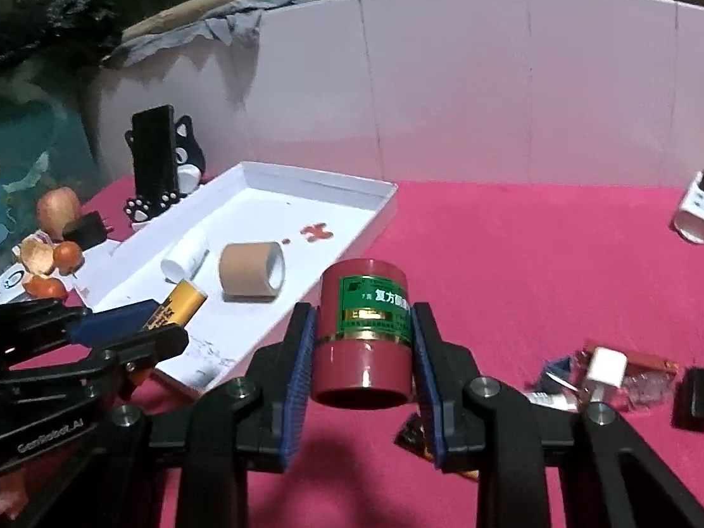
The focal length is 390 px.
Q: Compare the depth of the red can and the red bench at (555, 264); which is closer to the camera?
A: red can
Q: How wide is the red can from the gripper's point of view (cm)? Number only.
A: 2.6
